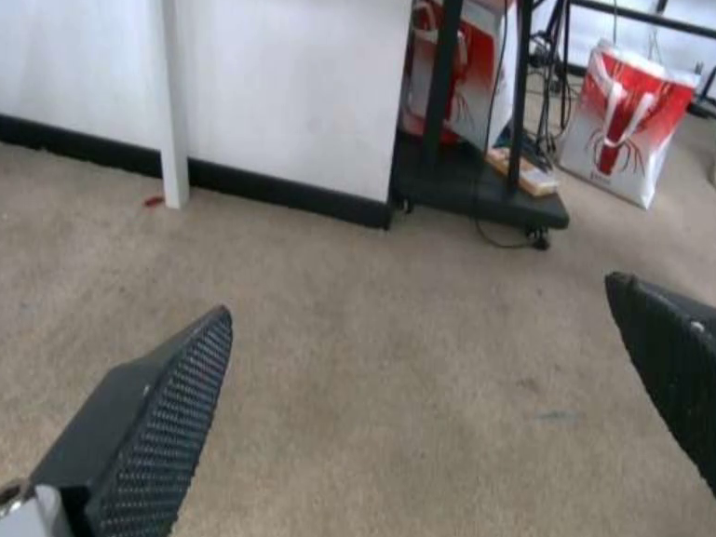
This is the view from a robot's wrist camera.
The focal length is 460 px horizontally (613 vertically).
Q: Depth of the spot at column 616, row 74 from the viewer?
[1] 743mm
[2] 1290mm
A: 2
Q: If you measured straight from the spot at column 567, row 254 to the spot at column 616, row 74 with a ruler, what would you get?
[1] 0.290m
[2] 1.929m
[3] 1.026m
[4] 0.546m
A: 4
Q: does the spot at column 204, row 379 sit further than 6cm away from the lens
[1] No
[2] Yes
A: 2
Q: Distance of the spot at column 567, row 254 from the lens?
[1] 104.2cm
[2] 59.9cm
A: 1
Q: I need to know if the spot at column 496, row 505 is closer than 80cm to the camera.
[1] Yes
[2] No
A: 1
